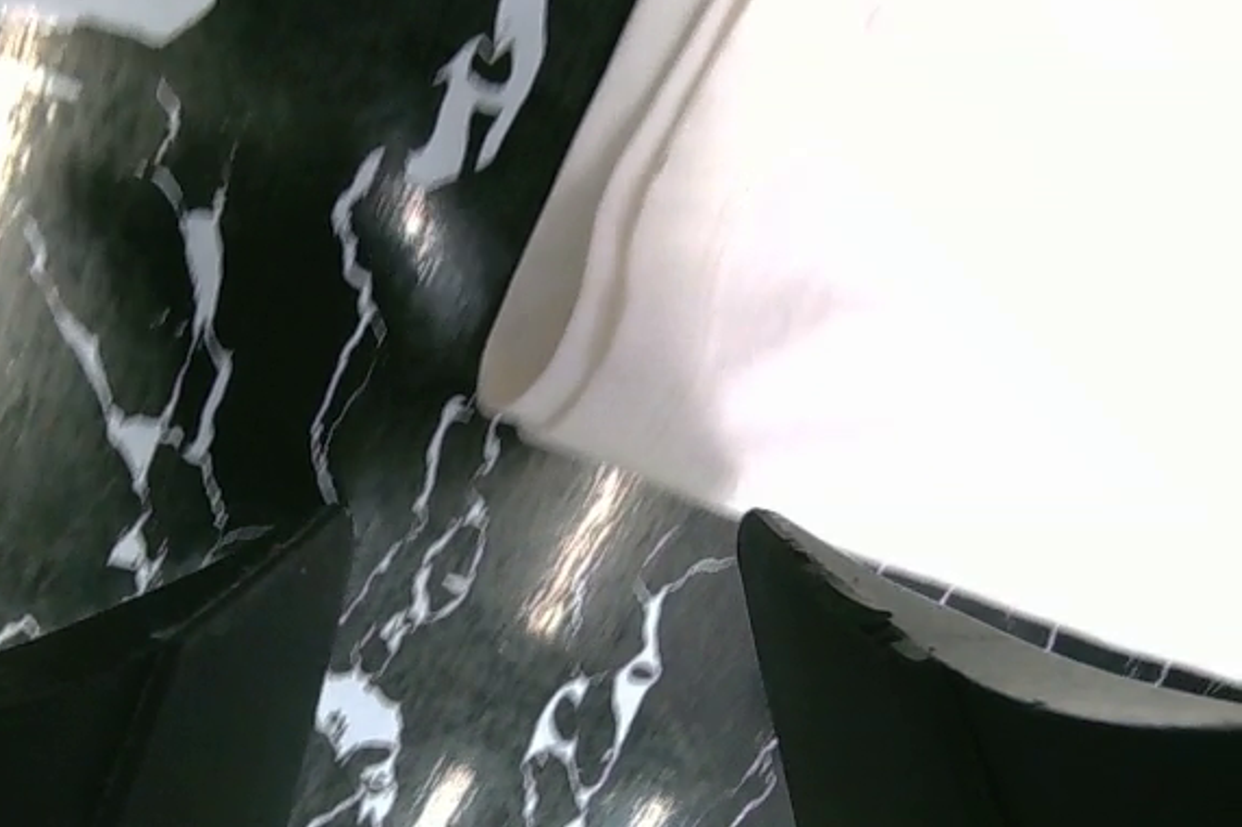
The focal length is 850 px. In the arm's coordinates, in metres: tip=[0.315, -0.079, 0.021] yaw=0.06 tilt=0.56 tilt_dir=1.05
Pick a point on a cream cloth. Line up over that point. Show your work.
Cream cloth: at (882, 264)
Spot straight below the gripper: (514, 499)
Offset right in the picture ≈ 0.073 m
Offset up in the picture ≈ 0.043 m
Picture right, in the arm's axes = (cos(yaw), sin(yaw)) = (cos(0.06), sin(0.06)) = (0.998, 0.060)
Picture up, in the arm's axes = (-sin(yaw), cos(yaw)) = (-0.060, 0.998)
Move = offset right * picture right + offset up * picture up = 0.073 * (0.998, 0.060) + 0.043 * (-0.060, 0.998) = (0.070, 0.047) m
Target = tip + move = (0.315, -0.079) + (0.070, 0.047) = (0.385, -0.032) m
Distance to move = sqrt(0.070^2 + 0.047^2) = 0.084 m
Lined up already (within 0.02 m)? 0.084 >= 0.02, so no
